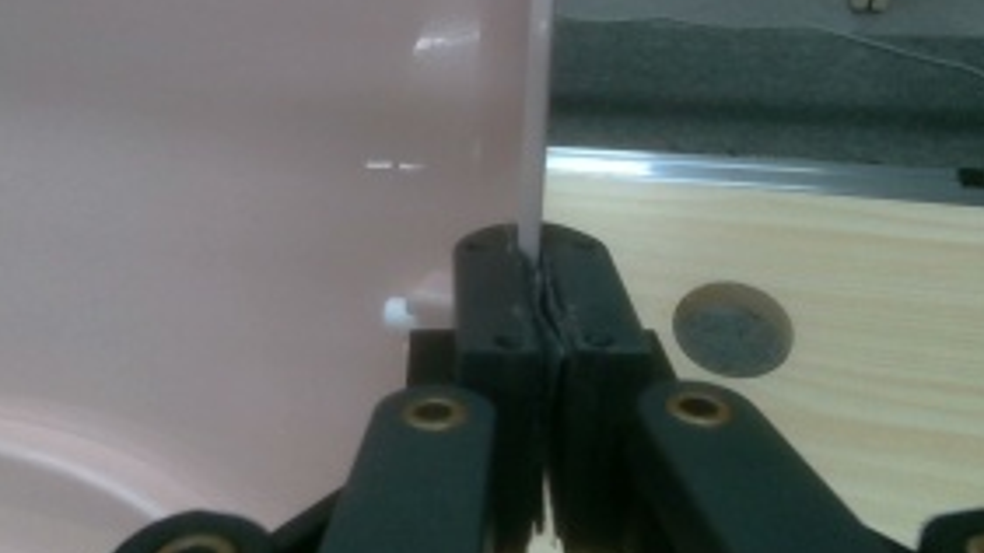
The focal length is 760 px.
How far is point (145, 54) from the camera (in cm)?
16.8
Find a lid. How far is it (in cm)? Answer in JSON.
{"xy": [117, 82], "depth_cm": 17.2}
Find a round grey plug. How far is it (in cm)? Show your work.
Pixel: (733, 330)
Edge pixels: (674, 329), (793, 329)
Size in pixels = 793 - 674 = 119 px
Physical size ~ 5.0 cm
Depth = focal length * physical size / size in pixels = 760 * 5.0 / 119 = 31.9 cm
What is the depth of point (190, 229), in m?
0.173
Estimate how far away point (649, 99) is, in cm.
137.5
